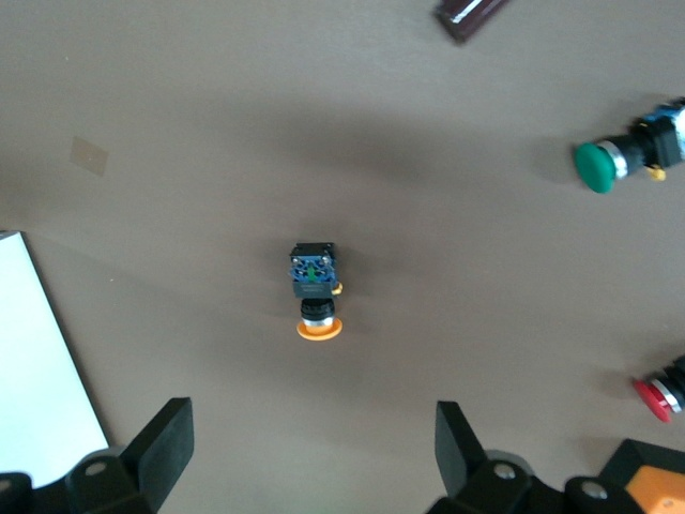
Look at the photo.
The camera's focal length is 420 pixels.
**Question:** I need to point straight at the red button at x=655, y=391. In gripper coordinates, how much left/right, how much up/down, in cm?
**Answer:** Aligning the claw with the red button at x=655, y=391 in the gripper frame takes 28.5 centimeters to the right and 7.9 centimeters down.

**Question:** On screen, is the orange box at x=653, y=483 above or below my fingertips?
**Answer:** The orange box at x=653, y=483 appears below the fingertips in the camera image.

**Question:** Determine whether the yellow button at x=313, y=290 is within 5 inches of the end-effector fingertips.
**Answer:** No

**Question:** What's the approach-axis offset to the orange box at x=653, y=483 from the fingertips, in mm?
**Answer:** The approach-axis offset between the TCP and the orange box at x=653, y=483 is 182 millimeters.

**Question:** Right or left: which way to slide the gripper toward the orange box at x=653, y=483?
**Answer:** The side of the gripper that the orange box at x=653, y=483 is on is the right.

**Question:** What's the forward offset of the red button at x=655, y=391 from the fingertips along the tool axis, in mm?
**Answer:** In the pointing direction, the distance still to close between the jaws and the red button at x=655, y=391 is 186 millimeters.

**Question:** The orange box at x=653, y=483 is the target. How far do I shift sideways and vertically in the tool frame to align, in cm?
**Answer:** To center the orange box at x=653, y=483 on the tool axis, the gripper moves 28.7 centimeters to the right and 16.3 centimeters down.

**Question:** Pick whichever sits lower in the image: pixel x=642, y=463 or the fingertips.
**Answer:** In the image, pixel x=642, y=463 appears lower than the fingertips.

